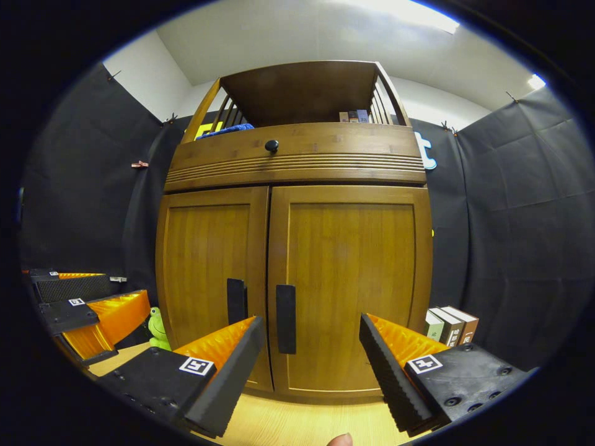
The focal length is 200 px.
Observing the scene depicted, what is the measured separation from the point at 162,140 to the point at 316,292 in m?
1.26

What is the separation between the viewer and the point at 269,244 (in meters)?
0.34

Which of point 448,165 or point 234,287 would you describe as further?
point 448,165

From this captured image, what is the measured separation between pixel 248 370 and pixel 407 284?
29.1 centimetres

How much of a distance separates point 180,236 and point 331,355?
1.340 feet

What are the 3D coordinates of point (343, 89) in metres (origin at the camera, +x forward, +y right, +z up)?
(0.593, 0.165, 0.592)

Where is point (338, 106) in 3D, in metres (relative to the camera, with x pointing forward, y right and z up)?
(0.706, 0.164, 0.573)

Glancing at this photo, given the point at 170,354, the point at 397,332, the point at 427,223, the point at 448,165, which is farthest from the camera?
the point at 448,165

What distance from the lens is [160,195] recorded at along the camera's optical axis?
33.70 inches

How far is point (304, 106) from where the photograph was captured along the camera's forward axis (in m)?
0.73

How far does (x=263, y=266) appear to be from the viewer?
33.7 cm

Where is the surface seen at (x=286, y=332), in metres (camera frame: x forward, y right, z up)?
(0.275, -0.020, -0.200)

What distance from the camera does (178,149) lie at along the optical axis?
1.387 feet

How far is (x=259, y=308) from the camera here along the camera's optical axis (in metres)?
0.33

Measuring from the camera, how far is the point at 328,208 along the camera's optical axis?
13.09 inches

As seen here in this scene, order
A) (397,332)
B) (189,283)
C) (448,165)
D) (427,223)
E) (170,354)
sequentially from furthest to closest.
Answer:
(448,165)
(189,283)
(427,223)
(397,332)
(170,354)

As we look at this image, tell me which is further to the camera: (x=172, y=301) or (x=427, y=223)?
(x=172, y=301)

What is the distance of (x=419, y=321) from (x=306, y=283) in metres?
0.22

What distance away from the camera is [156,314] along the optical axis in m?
0.48

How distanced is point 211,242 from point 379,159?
36.7 centimetres

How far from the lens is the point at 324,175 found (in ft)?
1.12

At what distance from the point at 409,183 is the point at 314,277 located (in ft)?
0.85
